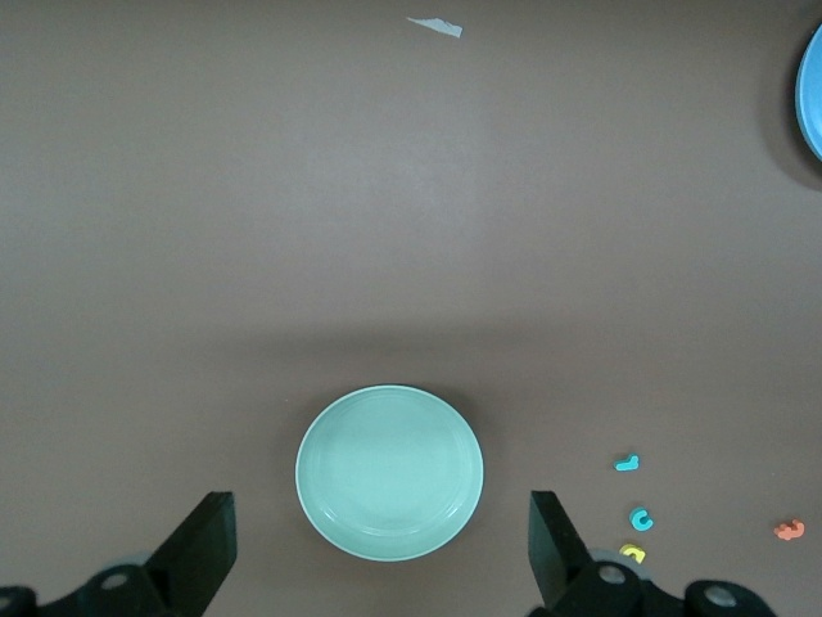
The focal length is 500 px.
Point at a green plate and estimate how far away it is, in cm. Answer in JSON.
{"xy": [389, 462], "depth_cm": 54.6}
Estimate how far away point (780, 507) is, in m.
0.57
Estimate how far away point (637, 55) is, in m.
0.49
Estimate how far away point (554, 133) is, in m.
0.50
